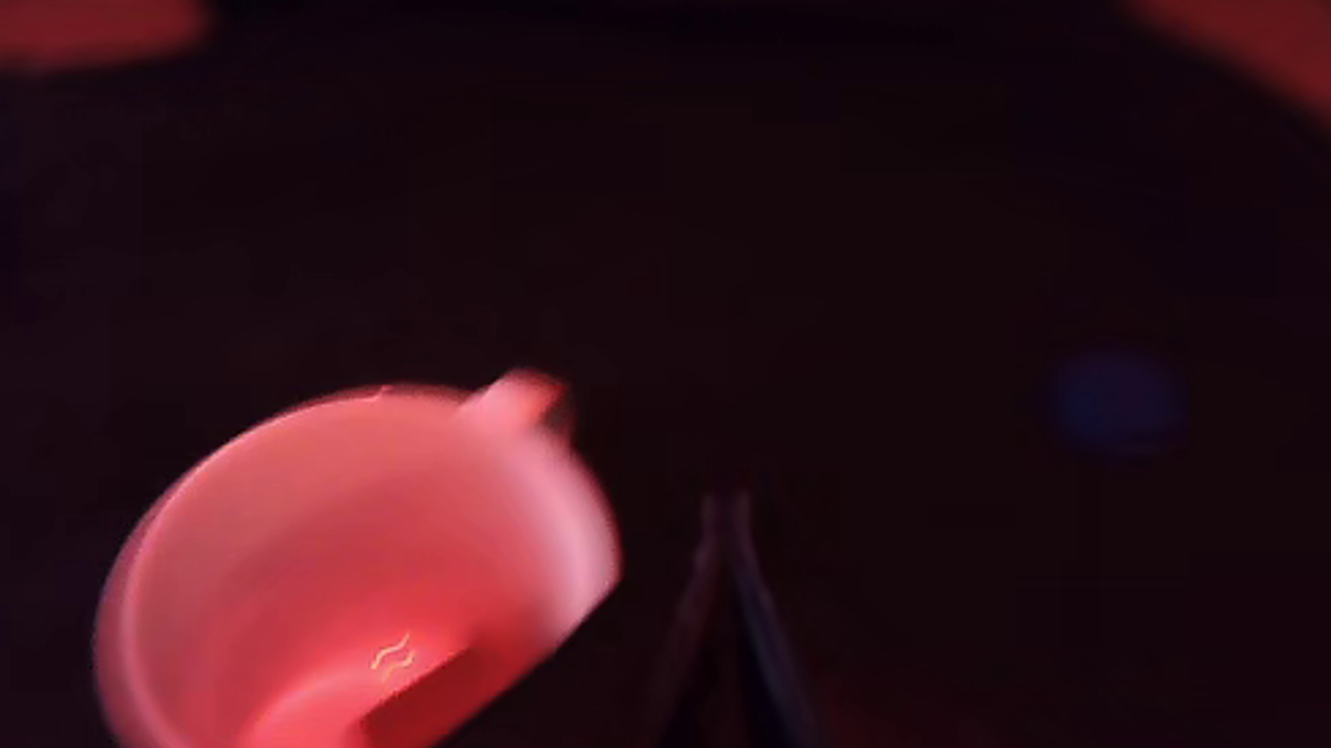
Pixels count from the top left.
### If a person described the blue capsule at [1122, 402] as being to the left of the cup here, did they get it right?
no

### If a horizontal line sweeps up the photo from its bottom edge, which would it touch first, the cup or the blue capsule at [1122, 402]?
the cup

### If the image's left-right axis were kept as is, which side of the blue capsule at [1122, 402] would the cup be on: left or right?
left

